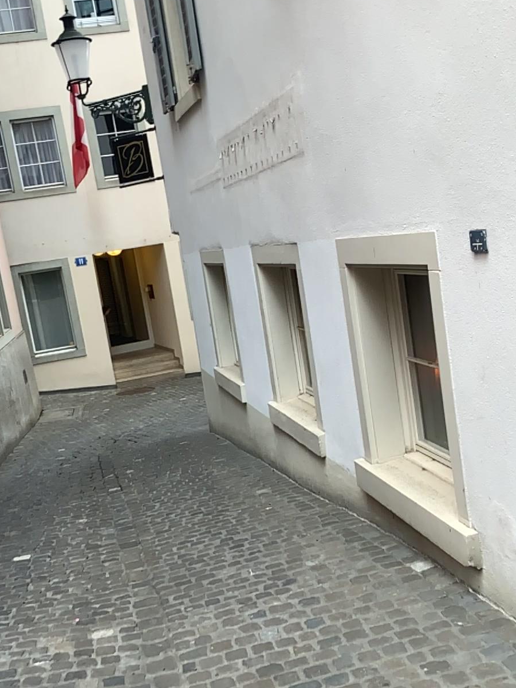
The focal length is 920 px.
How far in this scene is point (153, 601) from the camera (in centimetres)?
428

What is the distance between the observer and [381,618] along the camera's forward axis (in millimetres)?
3554

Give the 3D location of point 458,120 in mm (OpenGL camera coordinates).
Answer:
(657, 731, -3056)

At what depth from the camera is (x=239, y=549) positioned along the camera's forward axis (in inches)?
194

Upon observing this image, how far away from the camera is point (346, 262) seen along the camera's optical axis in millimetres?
4821

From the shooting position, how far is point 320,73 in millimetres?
4334

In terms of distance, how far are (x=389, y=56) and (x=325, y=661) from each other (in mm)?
2246

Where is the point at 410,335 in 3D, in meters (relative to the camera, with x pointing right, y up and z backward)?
(0.74, 0.04, -4.45)

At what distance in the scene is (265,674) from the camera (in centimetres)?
326

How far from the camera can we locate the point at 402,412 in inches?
180

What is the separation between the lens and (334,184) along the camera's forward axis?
449cm

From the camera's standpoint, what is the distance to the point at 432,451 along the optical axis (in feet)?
14.1

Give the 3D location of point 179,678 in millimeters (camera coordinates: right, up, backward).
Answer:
(-291, -1239, -3343)
